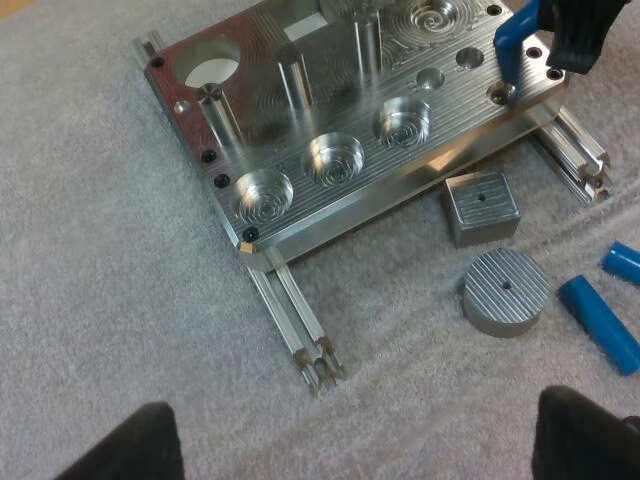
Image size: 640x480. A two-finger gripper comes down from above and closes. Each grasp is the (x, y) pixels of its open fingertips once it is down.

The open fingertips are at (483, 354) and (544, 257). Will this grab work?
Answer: Yes

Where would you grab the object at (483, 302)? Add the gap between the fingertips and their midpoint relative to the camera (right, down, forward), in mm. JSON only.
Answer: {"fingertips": [[448, 278], [558, 319]], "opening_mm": 71, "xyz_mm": [108, 30, 391]}

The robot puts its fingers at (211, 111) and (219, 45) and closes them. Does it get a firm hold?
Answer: No

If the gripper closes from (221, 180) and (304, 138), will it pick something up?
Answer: No

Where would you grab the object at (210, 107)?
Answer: [[194, 134], [249, 110]]

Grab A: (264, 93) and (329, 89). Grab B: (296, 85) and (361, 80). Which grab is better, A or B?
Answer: A

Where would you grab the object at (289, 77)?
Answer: [[268, 94], [325, 79]]

